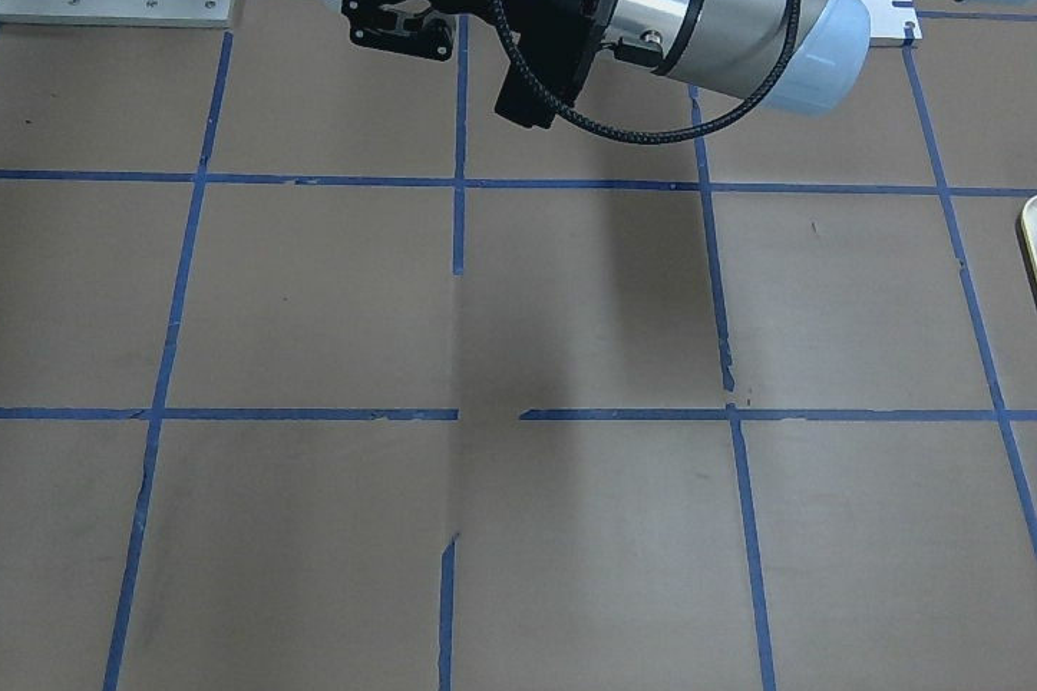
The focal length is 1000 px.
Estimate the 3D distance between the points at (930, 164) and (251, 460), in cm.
70.6
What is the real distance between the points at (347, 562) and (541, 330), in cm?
25.7
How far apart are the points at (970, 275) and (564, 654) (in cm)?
51.5
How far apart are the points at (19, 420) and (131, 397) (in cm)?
9.1
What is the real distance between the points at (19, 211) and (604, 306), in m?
0.55
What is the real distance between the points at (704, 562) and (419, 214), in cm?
40.7
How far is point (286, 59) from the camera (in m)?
1.04
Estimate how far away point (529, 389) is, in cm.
86.7
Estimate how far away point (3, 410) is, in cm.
83.3
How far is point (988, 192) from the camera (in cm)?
99.1
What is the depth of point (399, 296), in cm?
90.6
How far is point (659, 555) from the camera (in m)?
0.80
